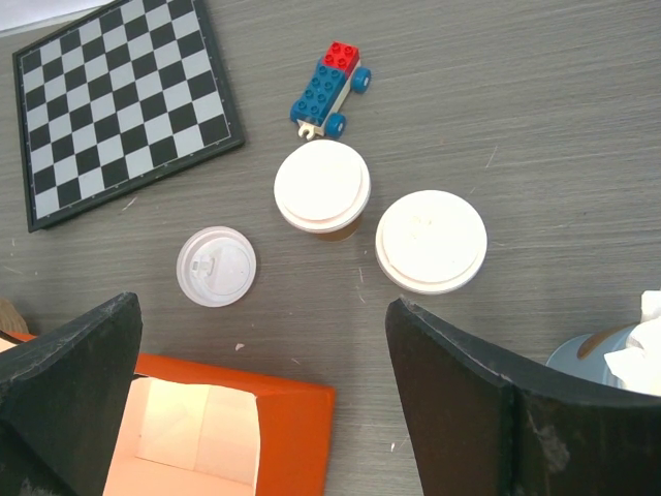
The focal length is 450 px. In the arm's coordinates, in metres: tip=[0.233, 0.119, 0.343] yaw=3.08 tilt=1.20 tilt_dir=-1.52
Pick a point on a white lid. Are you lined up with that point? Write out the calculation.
White lid: at (217, 253)
Where the gripper would land if lowered vertically: (364, 368)
Offset right in the image ≈ -0.157 m
Offset up in the image ≈ 0.132 m
Image right, in the arm's axes = (cos(yaw), sin(yaw)) = (cos(3.08), sin(3.08)) = (-0.998, 0.062)
Image up, in the arm's axes = (-sin(yaw), cos(yaw)) = (-0.062, -0.998)
Move = offset right × image right + offset up × image up = -0.157 × (-0.998, 0.062) + 0.132 × (-0.062, -0.998) = (0.149, -0.141) m
New position = tip + move = (0.233, 0.119) + (0.149, -0.141) = (0.382, -0.022) m
Distance to move = √(0.149² + (-0.141)²) = 0.205 m
Lined up (within 0.02 m)? 0.205 ≥ 0.02, so no
